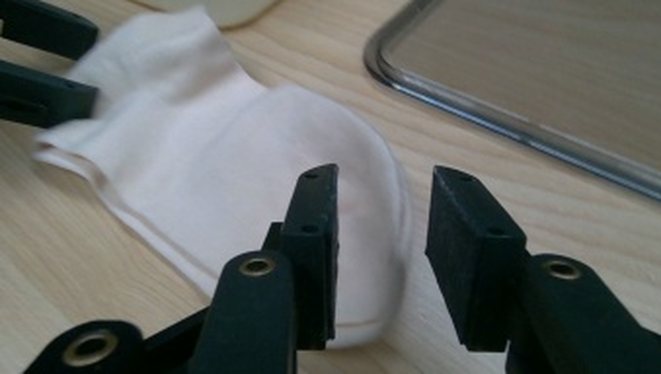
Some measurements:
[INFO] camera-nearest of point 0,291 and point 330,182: point 330,182
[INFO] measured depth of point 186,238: 16.1 centimeters
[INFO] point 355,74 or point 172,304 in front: point 172,304
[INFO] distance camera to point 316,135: 16.7 centimeters
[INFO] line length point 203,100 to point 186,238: 6.7 centimeters
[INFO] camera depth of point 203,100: 19.4 centimeters
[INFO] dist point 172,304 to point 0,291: 6.6 centimeters
